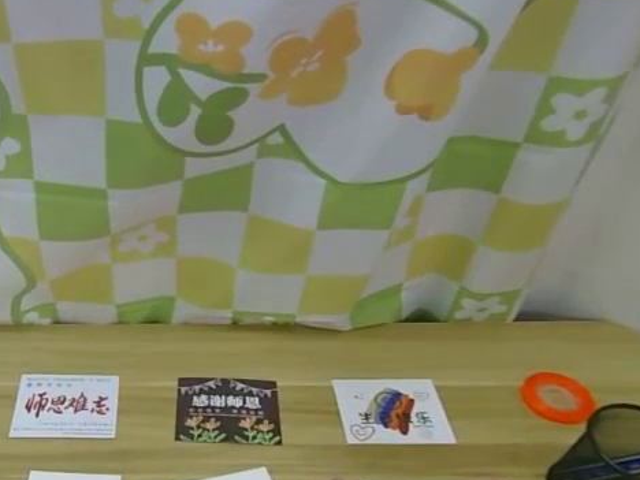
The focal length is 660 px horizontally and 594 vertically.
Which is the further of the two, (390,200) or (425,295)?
(425,295)

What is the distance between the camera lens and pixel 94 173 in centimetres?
58.2

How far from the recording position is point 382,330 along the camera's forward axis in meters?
0.84

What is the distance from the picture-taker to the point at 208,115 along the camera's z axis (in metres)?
0.56

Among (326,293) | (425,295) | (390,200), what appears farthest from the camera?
(425,295)

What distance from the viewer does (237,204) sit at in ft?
2.25

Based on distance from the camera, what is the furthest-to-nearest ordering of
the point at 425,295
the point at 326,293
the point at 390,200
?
the point at 425,295 → the point at 326,293 → the point at 390,200

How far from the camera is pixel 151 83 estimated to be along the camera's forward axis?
0.54 meters

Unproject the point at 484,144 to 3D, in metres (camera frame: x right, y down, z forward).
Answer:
(0.145, -0.095, 0.678)

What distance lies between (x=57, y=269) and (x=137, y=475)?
249mm

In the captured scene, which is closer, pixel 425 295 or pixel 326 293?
pixel 326 293

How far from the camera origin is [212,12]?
503 millimetres

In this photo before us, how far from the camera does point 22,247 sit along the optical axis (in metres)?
0.63

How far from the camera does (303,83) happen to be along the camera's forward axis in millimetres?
578

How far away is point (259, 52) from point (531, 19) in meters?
0.22

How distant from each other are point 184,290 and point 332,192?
223 millimetres

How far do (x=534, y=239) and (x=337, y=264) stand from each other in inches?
8.55

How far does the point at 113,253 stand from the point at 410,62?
13.95 inches

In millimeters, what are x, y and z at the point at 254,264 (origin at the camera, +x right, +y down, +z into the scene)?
(-68, 28, 712)

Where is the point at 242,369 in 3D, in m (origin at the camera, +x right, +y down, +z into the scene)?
(-0.085, 0.161, 0.741)

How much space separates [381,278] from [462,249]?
0.09m

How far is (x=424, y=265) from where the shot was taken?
0.81 meters
